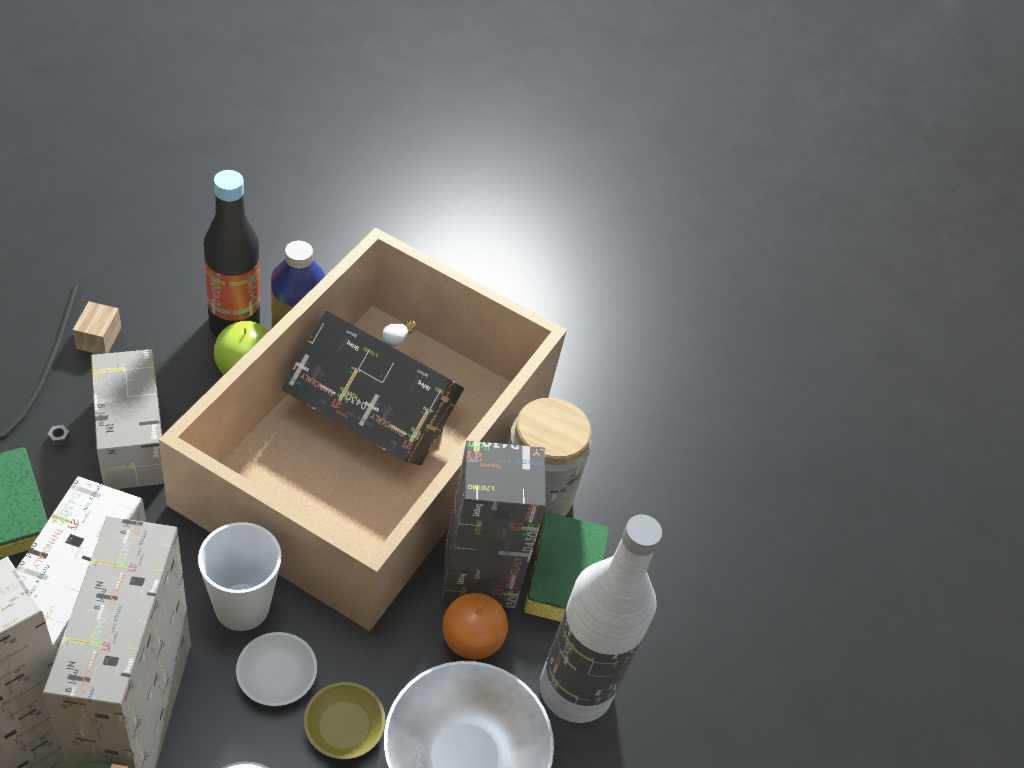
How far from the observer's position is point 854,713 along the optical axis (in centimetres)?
128.2

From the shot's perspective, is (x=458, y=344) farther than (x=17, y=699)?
Yes

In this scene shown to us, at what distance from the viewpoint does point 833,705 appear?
128.5 centimetres

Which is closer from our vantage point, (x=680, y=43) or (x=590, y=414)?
(x=590, y=414)

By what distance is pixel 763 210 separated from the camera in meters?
1.756

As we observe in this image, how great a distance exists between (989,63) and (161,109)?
1345mm

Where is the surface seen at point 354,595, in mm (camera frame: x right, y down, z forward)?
(-156, 209, 1225)

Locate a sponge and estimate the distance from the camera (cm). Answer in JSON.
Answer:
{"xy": [562, 562], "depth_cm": 130.5}

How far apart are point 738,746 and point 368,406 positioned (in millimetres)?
520

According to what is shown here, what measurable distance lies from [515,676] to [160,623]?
349mm

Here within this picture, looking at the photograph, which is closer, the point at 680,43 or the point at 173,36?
the point at 173,36

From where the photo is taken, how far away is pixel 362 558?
1174 mm

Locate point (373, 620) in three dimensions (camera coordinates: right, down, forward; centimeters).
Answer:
(-14.0, 23.9, 125.2)

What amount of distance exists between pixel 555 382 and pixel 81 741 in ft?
2.294

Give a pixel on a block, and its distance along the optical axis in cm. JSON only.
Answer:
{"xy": [97, 328], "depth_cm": 140.8}

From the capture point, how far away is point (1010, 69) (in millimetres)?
2073

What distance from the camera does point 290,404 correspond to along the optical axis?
142.0 cm

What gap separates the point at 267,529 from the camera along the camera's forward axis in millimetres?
1230

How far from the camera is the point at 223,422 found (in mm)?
1309
